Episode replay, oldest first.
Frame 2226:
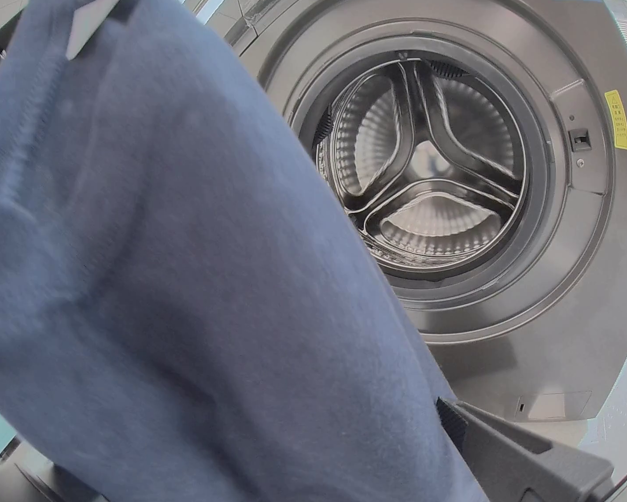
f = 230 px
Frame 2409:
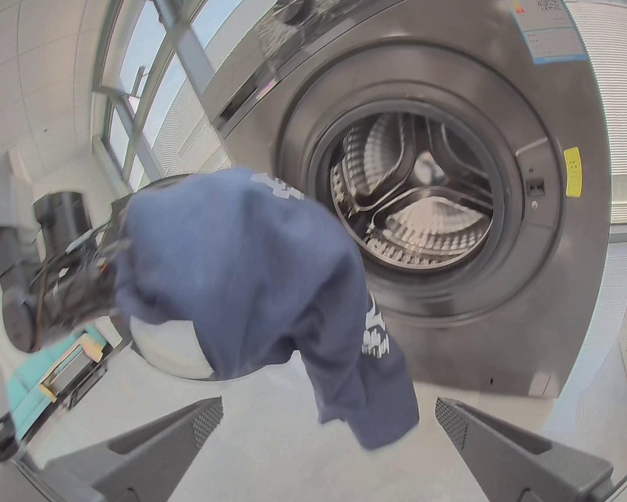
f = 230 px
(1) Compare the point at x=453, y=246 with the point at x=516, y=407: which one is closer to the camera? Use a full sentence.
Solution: Of the point at x=453, y=246 and the point at x=516, y=407, the lower depth value goes to the point at x=516, y=407.
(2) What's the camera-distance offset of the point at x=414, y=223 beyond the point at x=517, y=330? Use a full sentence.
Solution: The range offset of the point at x=414, y=223 beyond the point at x=517, y=330 is 336 millimeters.
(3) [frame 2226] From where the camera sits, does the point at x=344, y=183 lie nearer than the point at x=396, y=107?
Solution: no
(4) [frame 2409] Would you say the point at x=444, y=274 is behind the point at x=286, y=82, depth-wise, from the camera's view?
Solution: yes
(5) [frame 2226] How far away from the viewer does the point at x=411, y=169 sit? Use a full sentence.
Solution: By my estimate, the point at x=411, y=169 is 481 millimeters from the camera.
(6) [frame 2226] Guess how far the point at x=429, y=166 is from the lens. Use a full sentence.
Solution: The range from the camera to the point at x=429, y=166 is 458 millimeters.
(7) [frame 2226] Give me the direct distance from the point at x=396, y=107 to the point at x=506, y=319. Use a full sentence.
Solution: The vector from the point at x=396, y=107 to the point at x=506, y=319 has a length of 462 millimeters.
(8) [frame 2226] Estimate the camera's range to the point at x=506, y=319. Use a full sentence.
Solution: The depth of the point at x=506, y=319 is 223 millimeters.
